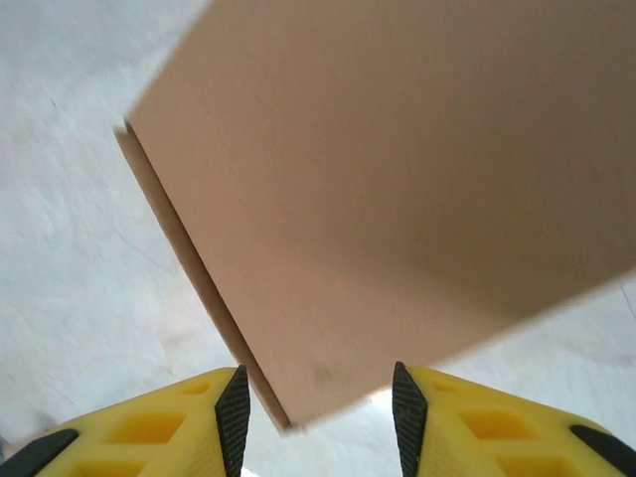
Who's closer to the camera, the point at (566, 126) or the box @ (397, 179)? Answer in JSON.
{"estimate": "point at (566, 126)"}

Farther one, the point at (440, 21) or the point at (145, 66)? Answer in JSON.
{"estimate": "point at (145, 66)"}

Which is the more distant of the point at (501, 121) and the point at (60, 287)? Answer in JSON.
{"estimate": "point at (60, 287)"}

Depth to the point at (440, 77), please. (in centimeters) A rough figure will do. Answer in JSON.
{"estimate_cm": 11}

